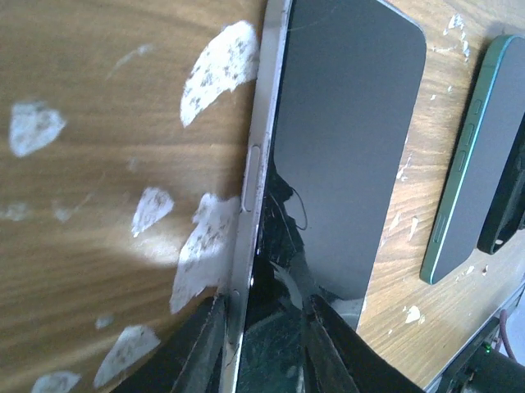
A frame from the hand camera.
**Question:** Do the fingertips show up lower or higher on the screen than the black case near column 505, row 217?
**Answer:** lower

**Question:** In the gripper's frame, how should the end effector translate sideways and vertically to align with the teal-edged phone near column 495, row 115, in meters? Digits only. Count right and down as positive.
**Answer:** +0.125, -0.039

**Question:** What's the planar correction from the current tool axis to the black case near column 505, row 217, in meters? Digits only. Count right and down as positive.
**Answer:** +0.212, +0.061

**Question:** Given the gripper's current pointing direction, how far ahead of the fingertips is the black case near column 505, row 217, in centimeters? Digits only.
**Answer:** 17.2

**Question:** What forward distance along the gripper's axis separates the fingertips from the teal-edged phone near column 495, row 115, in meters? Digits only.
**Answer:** 0.104

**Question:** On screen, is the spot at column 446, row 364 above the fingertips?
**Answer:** no

